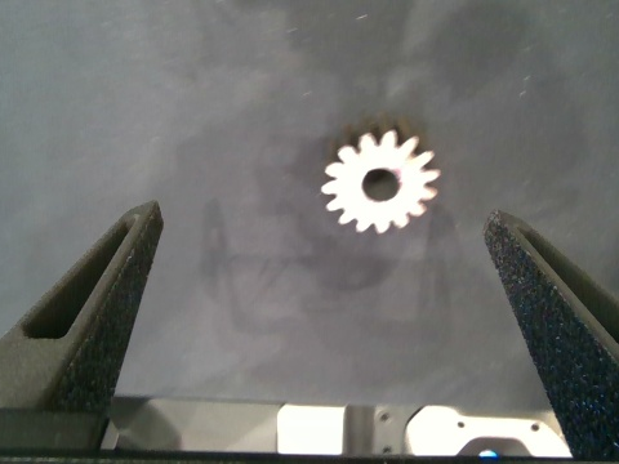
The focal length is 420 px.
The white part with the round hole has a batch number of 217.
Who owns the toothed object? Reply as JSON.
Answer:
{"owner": null, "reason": "can't tell from the photo"}
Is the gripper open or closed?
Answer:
Open, fingers wide apart
Give me the range from the camera to the surface at (395, 289). Tell me briefly.
Answer:
The camera is 21.7 centimetres from the surface at (395, 289).
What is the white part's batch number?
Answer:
The white part's batch number is 217.
Judging from the image, how far is the surface at (150, 23) from the surface at (201, 304)? Tell me briefly.
Answer:
Just about 14.1 centimetres.
From the camera, how far is the surface at (360, 293)? Tell me briefly.
Answer:
About 21.9 centimetres from the camera.
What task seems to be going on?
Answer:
The gripper seems to be lining up to pick up a gear.
Next, the distance between the surface at (395, 289) and the smaller gear at (381, 183). Tell me briefly.
Answer:
Around 7.4 centimetres.
